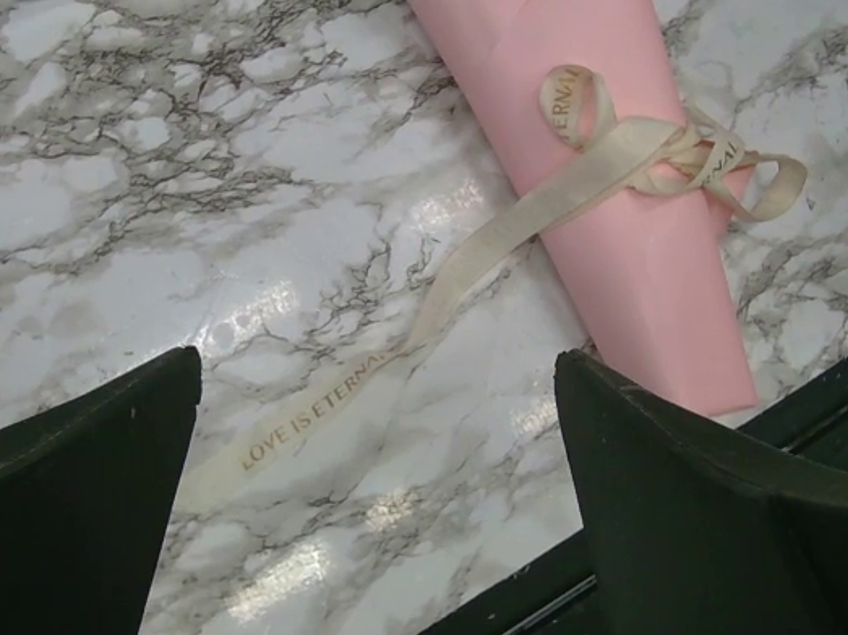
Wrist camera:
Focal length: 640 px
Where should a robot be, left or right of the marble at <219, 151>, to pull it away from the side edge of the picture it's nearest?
right
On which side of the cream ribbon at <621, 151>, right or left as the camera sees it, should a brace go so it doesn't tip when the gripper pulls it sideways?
left
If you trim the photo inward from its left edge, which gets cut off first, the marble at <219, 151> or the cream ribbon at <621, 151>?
the marble
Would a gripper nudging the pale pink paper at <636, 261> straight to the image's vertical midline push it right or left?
left
